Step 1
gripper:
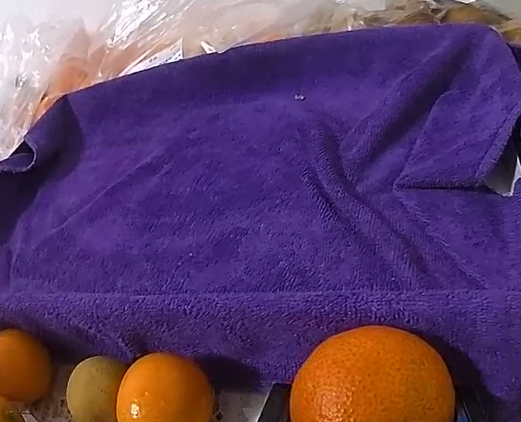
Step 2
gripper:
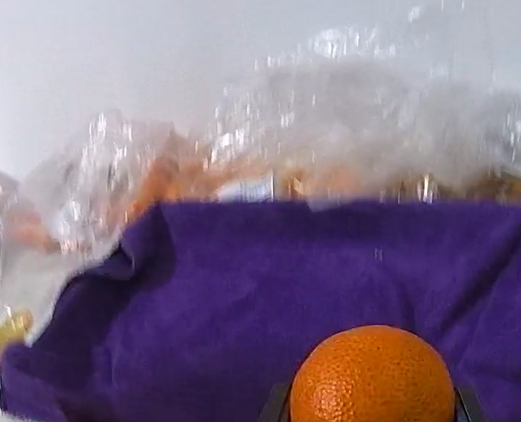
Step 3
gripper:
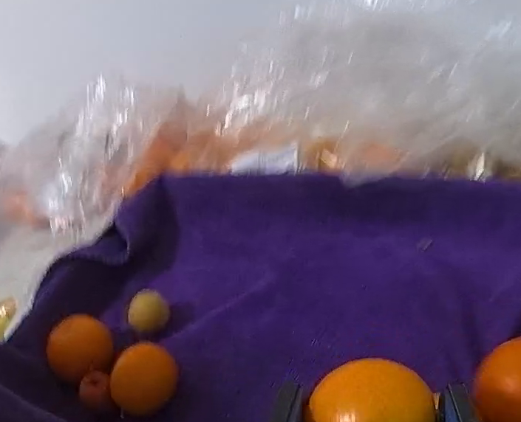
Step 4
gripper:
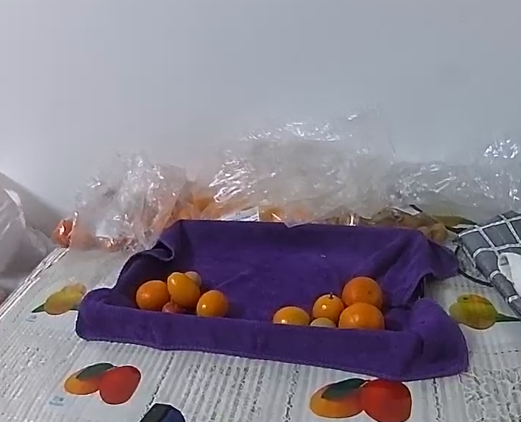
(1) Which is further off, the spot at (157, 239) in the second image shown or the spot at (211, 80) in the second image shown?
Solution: The spot at (211, 80) in the second image shown sits farther back.
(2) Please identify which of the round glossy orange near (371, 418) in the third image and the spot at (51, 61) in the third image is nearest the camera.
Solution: Going with the round glossy orange near (371, 418) in the third image.
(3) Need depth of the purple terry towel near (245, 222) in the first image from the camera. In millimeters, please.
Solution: The depth is 205 mm.
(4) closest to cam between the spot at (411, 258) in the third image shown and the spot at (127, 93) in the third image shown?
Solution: Looks like the spot at (411, 258) in the third image shown.
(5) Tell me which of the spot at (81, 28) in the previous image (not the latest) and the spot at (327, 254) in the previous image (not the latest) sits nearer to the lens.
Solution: That would be the spot at (327, 254) in the previous image (not the latest).
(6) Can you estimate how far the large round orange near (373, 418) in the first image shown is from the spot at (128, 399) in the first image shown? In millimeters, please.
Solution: Around 81 mm, point to point.
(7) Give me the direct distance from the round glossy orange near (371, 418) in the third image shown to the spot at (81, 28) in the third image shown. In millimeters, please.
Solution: Somewhere around 492 mm.
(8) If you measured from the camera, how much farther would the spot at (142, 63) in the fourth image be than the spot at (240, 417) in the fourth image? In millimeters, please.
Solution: Depth difference is 332 mm.
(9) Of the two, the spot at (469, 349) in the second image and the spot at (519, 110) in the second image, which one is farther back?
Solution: The spot at (519, 110) in the second image, it's more distant.
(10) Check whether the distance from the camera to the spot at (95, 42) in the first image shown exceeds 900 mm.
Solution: No.
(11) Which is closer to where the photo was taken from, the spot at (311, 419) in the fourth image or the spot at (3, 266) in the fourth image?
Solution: Should be the spot at (311, 419) in the fourth image.
